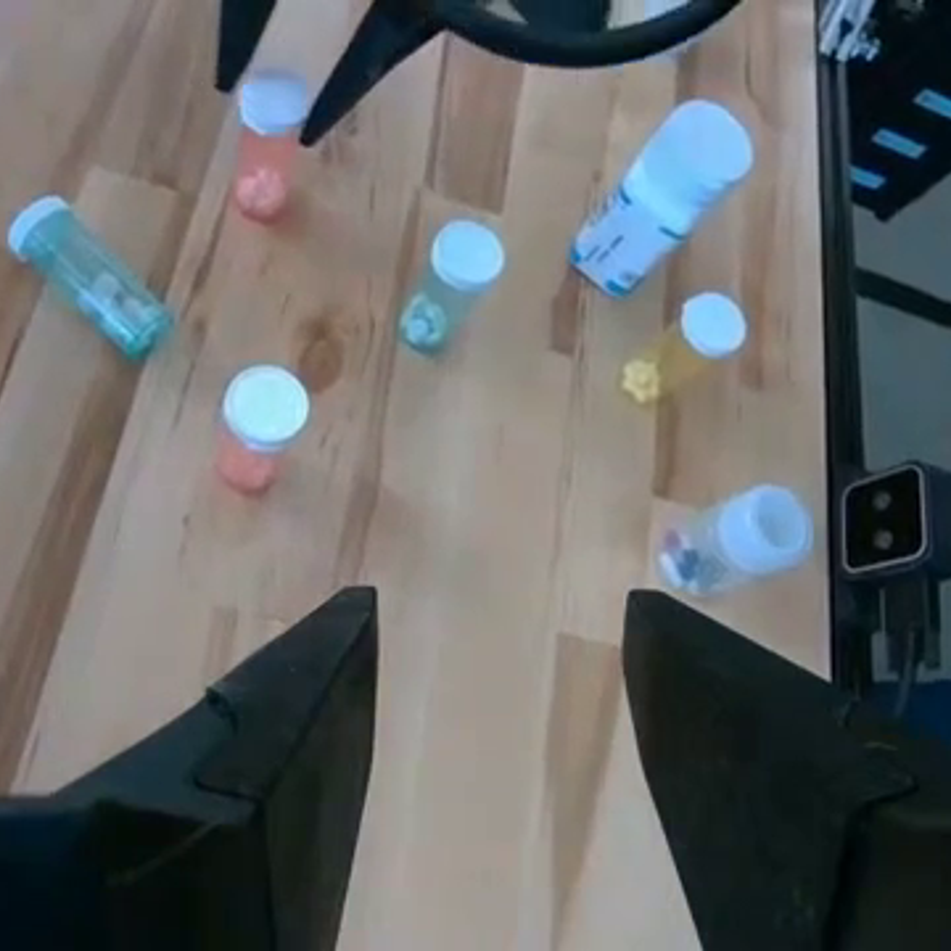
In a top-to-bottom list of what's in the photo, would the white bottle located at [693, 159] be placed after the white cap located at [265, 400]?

no

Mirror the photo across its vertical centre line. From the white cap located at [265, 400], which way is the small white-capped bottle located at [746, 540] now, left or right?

left

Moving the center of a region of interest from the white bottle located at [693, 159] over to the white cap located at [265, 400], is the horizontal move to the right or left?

left

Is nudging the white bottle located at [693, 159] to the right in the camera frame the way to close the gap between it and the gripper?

no

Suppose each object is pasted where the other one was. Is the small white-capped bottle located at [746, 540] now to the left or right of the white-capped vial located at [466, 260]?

left

